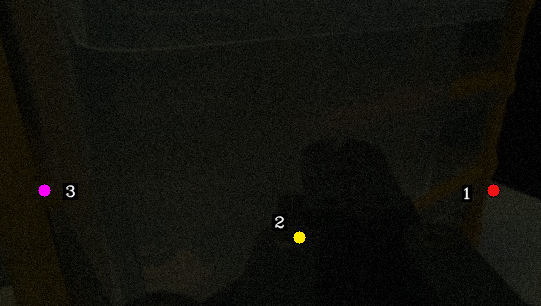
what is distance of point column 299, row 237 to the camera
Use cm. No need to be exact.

7

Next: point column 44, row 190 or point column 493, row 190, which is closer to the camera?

point column 44, row 190

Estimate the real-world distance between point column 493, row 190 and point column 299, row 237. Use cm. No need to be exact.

62

